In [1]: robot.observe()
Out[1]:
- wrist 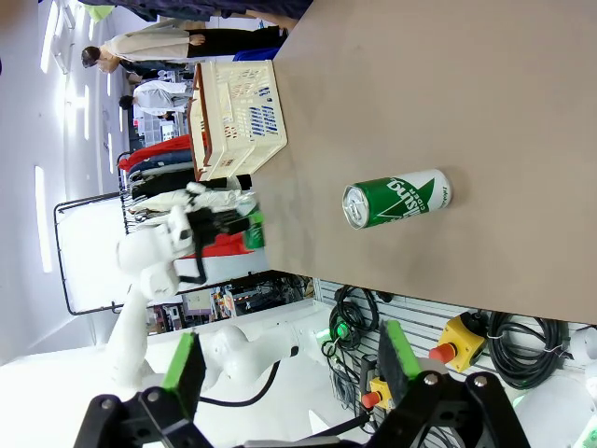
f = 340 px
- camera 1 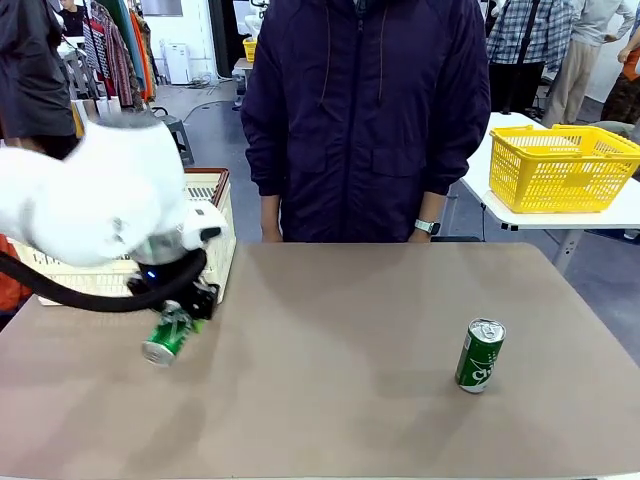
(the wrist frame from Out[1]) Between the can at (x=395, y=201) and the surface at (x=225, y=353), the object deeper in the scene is the surface at (x=225, y=353).
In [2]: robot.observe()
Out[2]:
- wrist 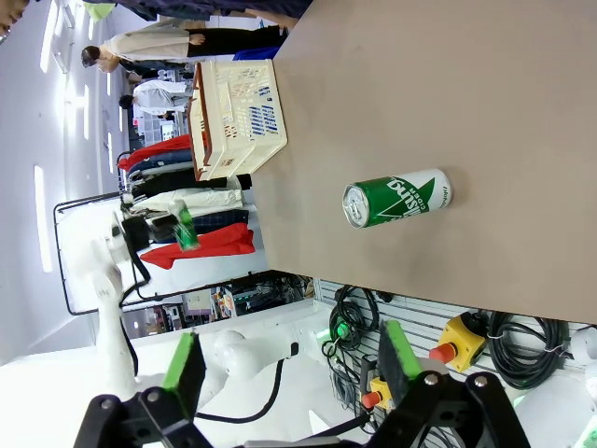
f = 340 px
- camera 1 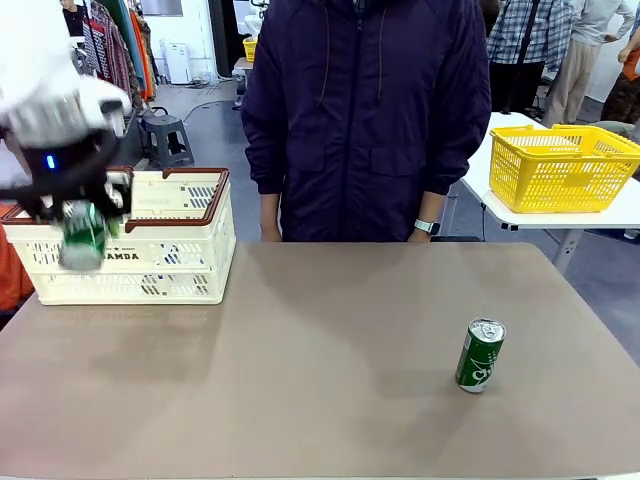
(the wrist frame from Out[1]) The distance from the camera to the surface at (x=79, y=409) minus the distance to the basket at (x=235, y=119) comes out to 2.6 ft.
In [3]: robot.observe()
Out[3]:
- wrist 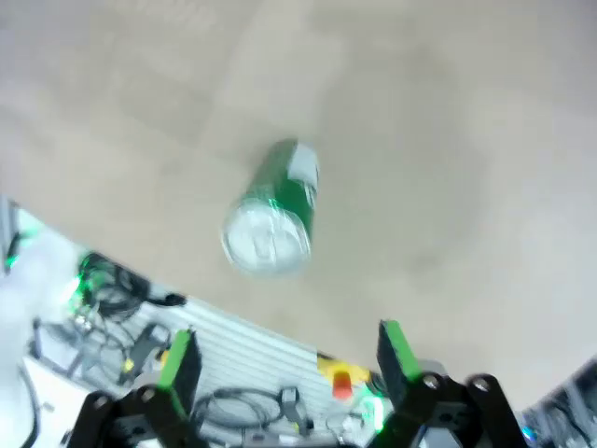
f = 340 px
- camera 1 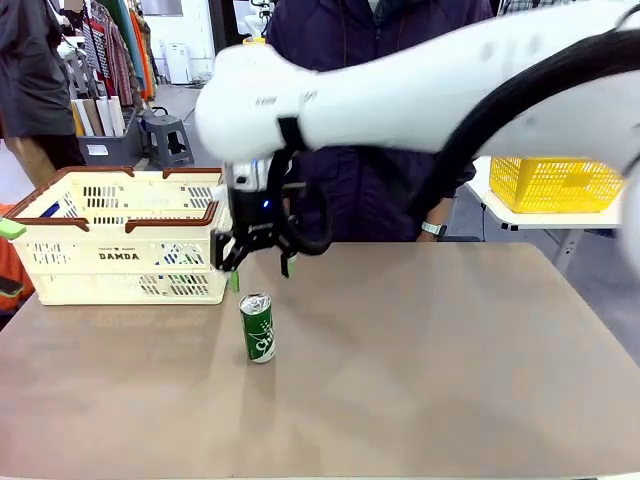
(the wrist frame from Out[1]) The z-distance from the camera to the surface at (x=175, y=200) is 6.6 ft.
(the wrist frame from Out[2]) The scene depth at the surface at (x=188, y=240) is 2.6 ft.
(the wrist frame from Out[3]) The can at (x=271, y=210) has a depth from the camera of 0.6 ft.
